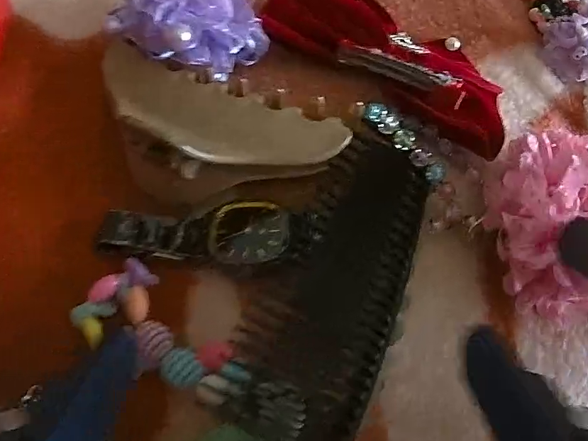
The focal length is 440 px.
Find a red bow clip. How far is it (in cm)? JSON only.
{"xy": [325, 20], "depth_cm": 19.3}
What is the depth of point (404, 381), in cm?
13.8
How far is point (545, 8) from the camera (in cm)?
25.6
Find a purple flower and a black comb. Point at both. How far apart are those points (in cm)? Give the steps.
Purple flower: pixel (186, 10), depth ~ 15.6 cm
Black comb: pixel (313, 339), depth ~ 13.1 cm
Offset in the image plane ~ 12.8 cm
Depth offset = 15.6 - 13.1 = 2.5 cm
Straight-line distance = sqrt(offset in the image plane**2 + depth offset**2) = sqrt(12.8**2 + 2.5**2) = 13.0 cm
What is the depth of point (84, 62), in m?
0.188
